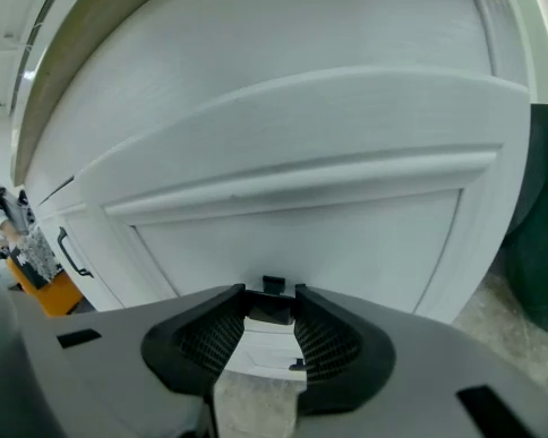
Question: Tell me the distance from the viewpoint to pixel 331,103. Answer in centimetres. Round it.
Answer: 6 centimetres.

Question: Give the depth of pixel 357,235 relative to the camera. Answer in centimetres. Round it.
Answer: 10 centimetres.

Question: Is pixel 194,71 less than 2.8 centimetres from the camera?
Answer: No.

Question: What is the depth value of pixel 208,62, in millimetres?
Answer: 68 millimetres.

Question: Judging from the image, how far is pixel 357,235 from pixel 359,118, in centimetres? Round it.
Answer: 7 centimetres.

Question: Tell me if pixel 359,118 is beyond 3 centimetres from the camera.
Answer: Yes.

